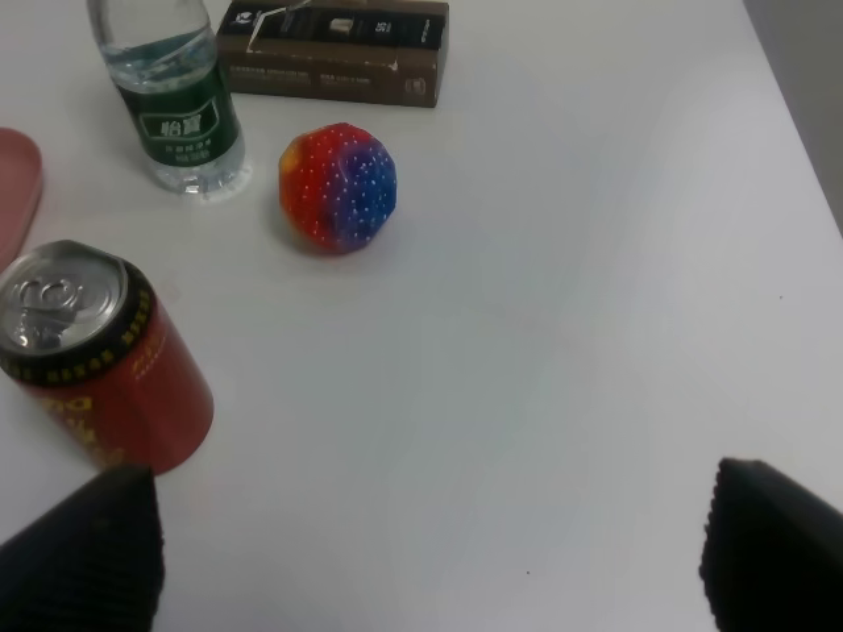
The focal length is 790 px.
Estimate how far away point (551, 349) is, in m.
0.425
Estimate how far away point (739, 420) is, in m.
0.395
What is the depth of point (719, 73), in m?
0.552
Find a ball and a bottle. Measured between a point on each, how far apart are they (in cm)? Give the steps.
Ball: at (337, 187), depth ≈ 42.1 cm
Bottle: at (170, 91), depth ≈ 43.3 cm
Difference in the image plane ≈ 10.6 cm
Depth difference = 43.3 - 42.1 = 1.2 cm
Distance = √(difference in the image plane² + depth difference²) = √(10.6² + 1.2²) = 10.7 cm
